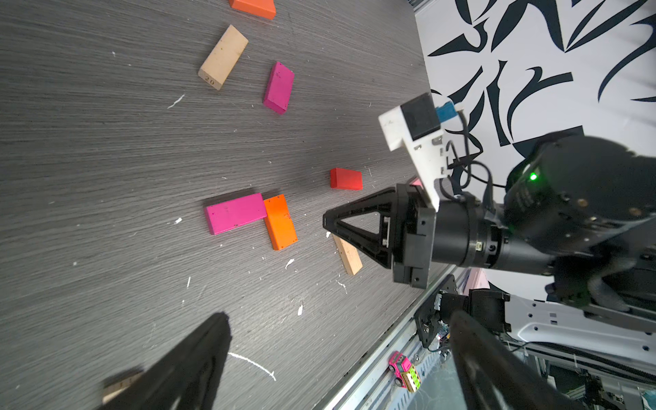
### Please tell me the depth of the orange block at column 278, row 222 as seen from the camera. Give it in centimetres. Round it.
around 28 centimetres

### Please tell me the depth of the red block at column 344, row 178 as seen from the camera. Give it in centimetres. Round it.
around 37 centimetres

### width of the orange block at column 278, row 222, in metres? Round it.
around 0.03 metres

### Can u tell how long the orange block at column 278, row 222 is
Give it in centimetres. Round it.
around 6 centimetres

